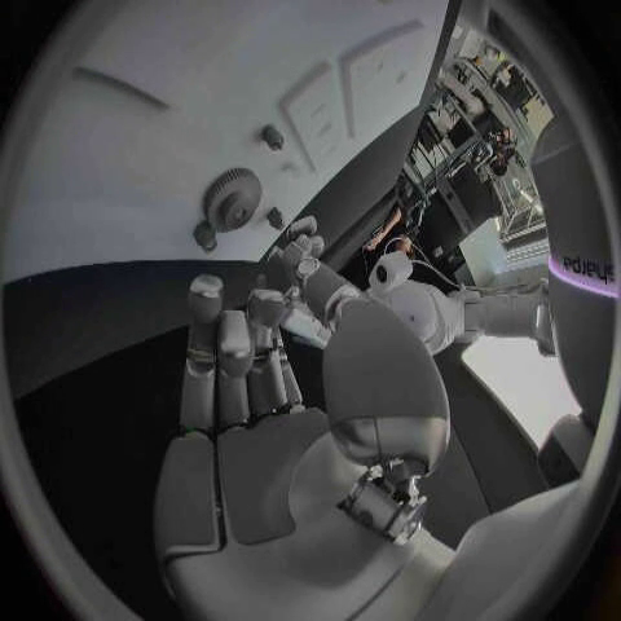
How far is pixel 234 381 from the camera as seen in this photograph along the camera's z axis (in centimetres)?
8.9

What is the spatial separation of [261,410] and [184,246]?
0.512 ft

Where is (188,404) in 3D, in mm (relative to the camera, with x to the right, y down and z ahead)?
(-61, 39, 73)

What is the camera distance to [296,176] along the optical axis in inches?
7.77

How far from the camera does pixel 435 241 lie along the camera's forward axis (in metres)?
1.067

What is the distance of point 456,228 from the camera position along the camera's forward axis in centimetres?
88.7

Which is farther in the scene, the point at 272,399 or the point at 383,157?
the point at 383,157

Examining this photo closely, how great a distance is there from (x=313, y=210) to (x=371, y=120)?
0.173 metres

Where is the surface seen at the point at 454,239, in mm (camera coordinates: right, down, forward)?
(1048, -392, 922)

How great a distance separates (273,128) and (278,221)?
0.111 meters

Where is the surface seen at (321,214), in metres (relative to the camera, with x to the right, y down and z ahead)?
(0.036, -0.170, 0.365)

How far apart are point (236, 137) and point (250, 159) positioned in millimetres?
28

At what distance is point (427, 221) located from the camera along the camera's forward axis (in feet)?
3.529

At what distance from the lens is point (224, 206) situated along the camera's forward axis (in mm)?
137

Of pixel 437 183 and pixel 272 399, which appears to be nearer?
pixel 272 399

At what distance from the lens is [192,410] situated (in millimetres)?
73

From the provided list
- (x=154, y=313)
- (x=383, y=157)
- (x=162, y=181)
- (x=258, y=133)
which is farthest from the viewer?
(x=383, y=157)

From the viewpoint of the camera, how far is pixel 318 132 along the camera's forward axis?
14.7 centimetres

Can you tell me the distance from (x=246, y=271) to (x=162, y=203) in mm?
235

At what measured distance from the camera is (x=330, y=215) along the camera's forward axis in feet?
1.344

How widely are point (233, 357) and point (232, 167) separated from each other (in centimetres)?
12.9

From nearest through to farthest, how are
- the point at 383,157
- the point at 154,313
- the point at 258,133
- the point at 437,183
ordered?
the point at 258,133
the point at 154,313
the point at 383,157
the point at 437,183

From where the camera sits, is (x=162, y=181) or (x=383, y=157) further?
(x=383, y=157)
